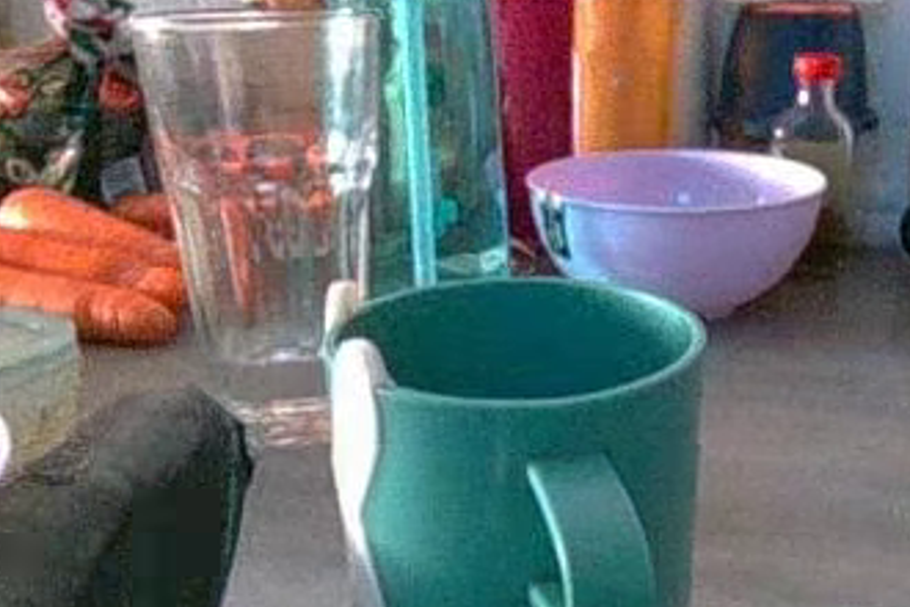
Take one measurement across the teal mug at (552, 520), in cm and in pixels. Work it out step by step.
Real size: about 7.1 cm
Endpoints: (343, 520), (693, 520)
Size in the image = 693 - 343 = 350 px
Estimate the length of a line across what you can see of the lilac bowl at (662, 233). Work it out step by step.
Real size: about 12.2 cm
Endpoints: (539, 233), (812, 233)
Size in the image = 812 - 539 = 273 px
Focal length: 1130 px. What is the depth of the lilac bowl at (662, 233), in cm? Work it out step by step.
Depth = focal length * real size / size in the image = 1130 * 12.2 / 273 = 50.5 cm
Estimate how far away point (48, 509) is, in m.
0.072
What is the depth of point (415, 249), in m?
0.438
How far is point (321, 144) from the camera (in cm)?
37.8
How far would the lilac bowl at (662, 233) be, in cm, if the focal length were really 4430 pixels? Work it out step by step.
Depth = focal length * real size / size in the image = 4430 * 12.2 / 273 = 198.0 cm
